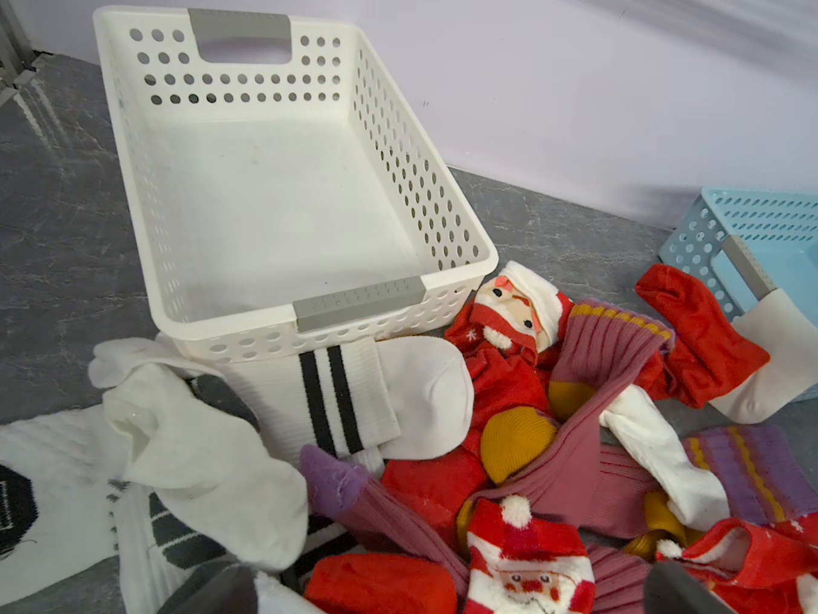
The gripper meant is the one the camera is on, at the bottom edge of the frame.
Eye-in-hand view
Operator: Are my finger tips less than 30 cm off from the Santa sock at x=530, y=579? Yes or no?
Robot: yes
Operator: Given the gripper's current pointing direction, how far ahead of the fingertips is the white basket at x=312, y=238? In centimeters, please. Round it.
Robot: 30 cm
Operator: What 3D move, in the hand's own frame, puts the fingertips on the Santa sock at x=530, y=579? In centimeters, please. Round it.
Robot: 5 cm to the right / 12 cm down / 9 cm forward
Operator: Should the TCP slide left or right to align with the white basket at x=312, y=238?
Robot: left
